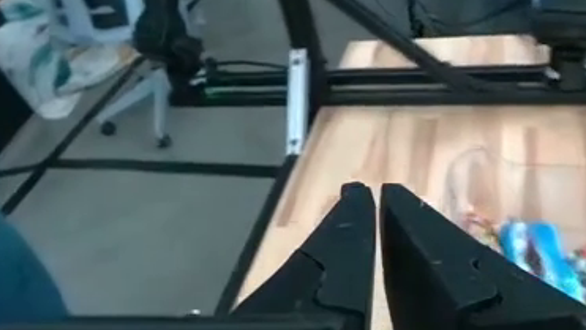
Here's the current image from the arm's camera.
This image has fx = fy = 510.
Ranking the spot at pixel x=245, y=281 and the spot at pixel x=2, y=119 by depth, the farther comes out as the spot at pixel x=2, y=119.
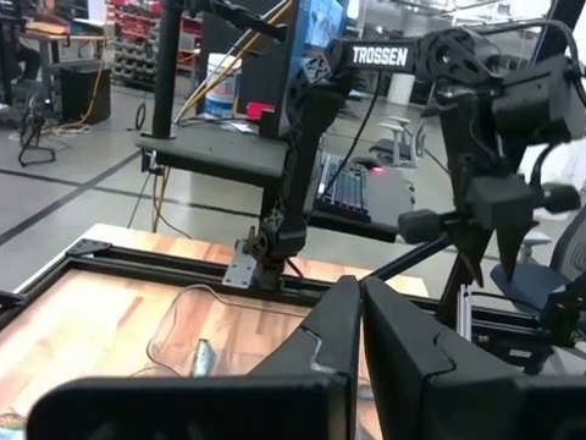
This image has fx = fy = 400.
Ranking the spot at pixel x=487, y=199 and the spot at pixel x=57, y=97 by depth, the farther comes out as the spot at pixel x=57, y=97.
